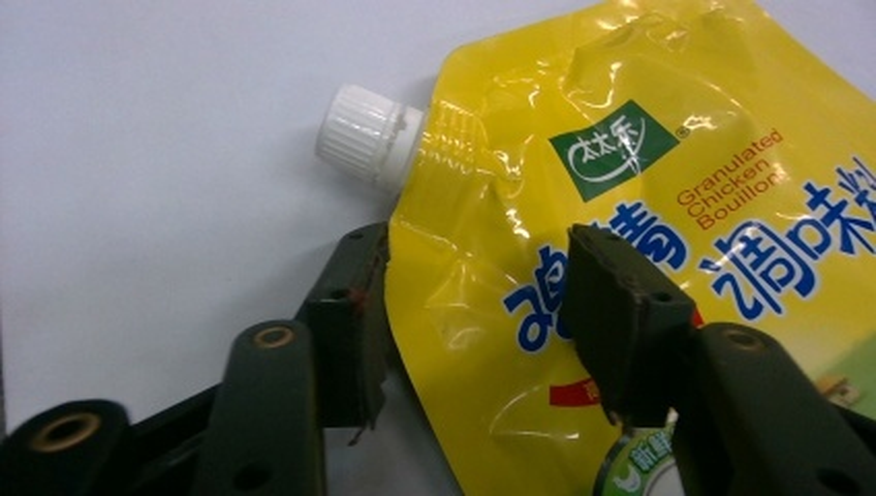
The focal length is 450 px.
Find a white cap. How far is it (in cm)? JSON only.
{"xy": [368, 133], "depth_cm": 10.7}
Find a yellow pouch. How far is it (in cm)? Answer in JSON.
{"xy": [645, 118], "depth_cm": 10.5}
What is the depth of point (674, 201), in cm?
9.7
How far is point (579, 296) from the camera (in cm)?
8.4
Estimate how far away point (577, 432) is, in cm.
7.8
